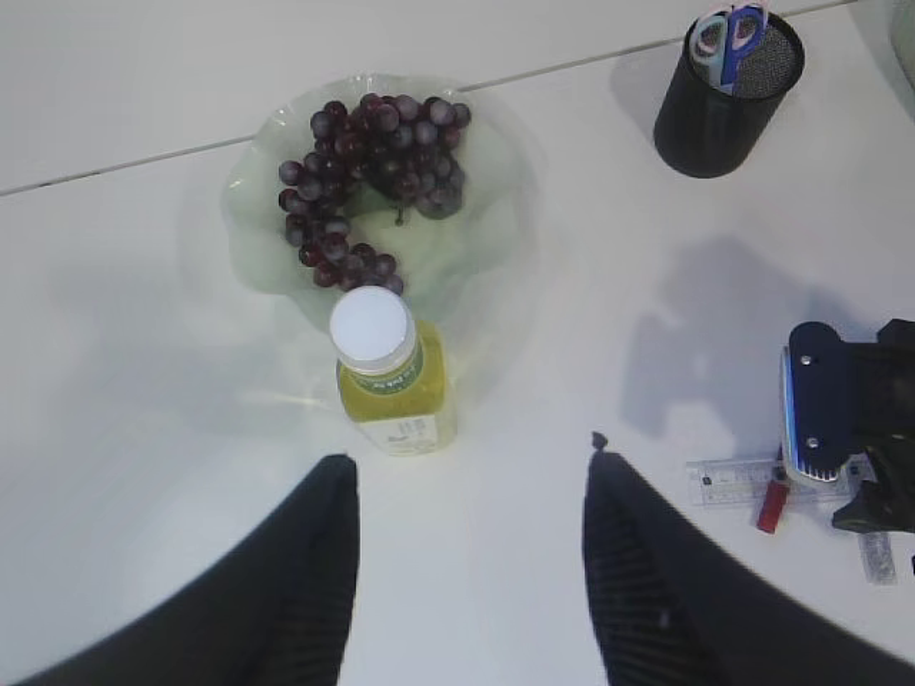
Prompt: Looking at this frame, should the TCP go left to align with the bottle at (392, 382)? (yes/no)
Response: yes

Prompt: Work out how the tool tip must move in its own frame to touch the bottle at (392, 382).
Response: left by 3.8 cm; down by 8.7 cm; forward by 22.5 cm

